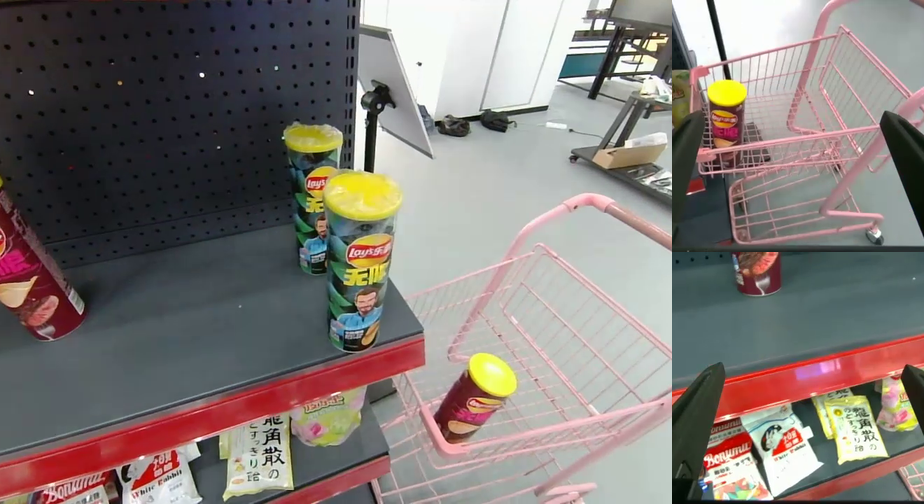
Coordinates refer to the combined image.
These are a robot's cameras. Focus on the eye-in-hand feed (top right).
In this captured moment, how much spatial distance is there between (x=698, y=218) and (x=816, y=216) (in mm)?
536

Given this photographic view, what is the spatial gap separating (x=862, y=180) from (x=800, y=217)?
0.39 meters

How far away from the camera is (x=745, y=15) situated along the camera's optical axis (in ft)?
7.62

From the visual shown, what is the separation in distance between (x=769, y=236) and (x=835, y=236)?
0.31m

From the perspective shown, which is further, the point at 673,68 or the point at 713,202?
the point at 713,202

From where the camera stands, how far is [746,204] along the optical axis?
3.579 feet

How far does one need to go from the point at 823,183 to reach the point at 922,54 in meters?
1.76

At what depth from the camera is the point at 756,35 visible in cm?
211.0

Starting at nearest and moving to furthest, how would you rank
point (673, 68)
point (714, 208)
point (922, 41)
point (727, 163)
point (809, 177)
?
1. point (727, 163)
2. point (673, 68)
3. point (714, 208)
4. point (809, 177)
5. point (922, 41)

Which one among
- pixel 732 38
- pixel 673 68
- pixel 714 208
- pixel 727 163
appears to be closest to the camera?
pixel 727 163

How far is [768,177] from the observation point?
121.2 cm

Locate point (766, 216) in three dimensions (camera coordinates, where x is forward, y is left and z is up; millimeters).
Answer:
(1075, 152, -425)

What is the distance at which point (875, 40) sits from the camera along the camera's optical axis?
95.23 inches

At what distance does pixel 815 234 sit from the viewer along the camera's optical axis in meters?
0.96

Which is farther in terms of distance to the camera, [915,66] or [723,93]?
[915,66]

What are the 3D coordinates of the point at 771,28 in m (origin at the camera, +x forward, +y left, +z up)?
(2.211, 0.257, 0.943)

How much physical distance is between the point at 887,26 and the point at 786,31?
1153 mm

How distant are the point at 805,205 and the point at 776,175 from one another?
0.683 feet

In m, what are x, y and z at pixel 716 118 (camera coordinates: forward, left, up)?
(0.410, 0.150, 0.013)

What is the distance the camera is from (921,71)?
2123mm

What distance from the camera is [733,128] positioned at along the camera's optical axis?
0.43 m

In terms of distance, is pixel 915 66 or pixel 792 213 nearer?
pixel 792 213

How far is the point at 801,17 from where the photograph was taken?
239.5cm
